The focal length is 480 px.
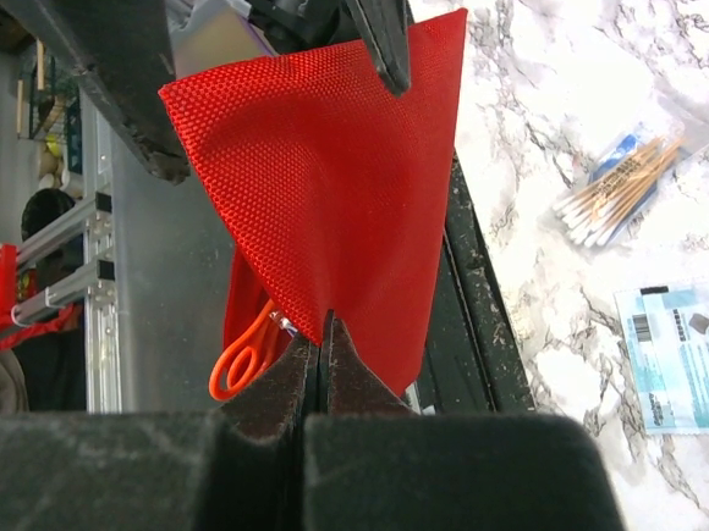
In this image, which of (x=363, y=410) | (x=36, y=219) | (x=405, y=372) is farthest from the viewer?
(x=36, y=219)

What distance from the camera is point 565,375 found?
0.371 metres

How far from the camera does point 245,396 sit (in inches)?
3.37

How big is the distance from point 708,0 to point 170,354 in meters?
0.654

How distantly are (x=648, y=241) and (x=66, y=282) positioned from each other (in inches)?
30.87

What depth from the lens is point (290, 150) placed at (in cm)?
11.3

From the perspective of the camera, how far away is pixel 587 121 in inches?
15.44

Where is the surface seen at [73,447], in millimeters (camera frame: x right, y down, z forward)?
(-19, 12, 32)

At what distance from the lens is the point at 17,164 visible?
8.315ft

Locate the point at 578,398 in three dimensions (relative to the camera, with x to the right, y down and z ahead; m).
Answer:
(0.169, 0.100, 0.363)

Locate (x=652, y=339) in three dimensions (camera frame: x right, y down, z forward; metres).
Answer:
(0.212, 0.053, 0.342)

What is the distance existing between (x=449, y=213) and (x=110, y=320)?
1.757ft

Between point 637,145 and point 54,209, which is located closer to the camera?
point 637,145

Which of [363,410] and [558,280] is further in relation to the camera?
[558,280]

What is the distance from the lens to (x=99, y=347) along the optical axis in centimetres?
70.5

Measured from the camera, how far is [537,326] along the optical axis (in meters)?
0.388

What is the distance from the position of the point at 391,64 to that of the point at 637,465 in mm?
349

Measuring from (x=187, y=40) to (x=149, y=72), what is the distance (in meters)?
0.673

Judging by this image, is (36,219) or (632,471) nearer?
(632,471)

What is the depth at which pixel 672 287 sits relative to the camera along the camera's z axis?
1.122ft

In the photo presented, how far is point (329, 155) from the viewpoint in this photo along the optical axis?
4.92 inches

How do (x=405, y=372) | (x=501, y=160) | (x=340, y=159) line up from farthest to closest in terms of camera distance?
1. (x=501, y=160)
2. (x=405, y=372)
3. (x=340, y=159)

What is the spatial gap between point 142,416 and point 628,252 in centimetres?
39.6
